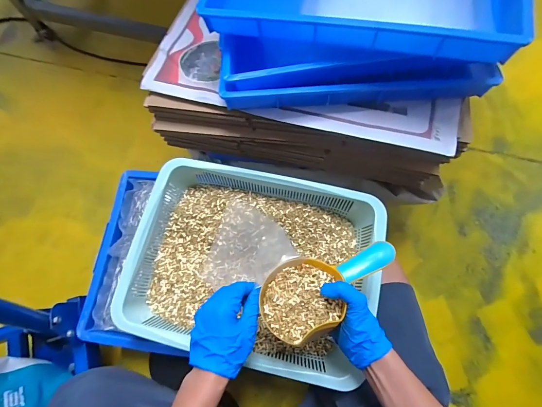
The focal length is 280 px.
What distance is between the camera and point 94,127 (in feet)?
2.789

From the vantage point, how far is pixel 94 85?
0.899 m

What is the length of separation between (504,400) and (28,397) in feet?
3.271

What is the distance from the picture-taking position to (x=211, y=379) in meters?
0.319

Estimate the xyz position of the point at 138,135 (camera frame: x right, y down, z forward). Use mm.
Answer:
(-408, -211, 855)

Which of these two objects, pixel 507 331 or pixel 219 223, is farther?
pixel 507 331

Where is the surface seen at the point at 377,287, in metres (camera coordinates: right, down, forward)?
(0.174, 0.138, 0.454)

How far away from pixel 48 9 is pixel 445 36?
1.134 meters

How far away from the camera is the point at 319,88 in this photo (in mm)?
430

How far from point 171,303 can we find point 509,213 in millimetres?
932

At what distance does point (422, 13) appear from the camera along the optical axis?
0.388 meters

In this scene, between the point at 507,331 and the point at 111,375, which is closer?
the point at 111,375

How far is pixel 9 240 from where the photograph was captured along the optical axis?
73.7cm

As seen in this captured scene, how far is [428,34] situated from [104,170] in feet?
2.734

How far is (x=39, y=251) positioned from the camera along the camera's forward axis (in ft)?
2.391

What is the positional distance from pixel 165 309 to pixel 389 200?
49.4cm

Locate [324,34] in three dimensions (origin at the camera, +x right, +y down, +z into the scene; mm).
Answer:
(74, -232, 381)

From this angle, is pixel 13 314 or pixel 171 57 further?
pixel 171 57

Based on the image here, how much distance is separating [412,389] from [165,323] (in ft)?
1.287

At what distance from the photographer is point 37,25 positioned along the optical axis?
913mm

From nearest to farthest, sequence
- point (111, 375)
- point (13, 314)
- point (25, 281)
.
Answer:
point (111, 375) < point (13, 314) < point (25, 281)

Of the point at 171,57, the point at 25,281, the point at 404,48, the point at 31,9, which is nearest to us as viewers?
the point at 404,48

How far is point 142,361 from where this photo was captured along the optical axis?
0.683 metres
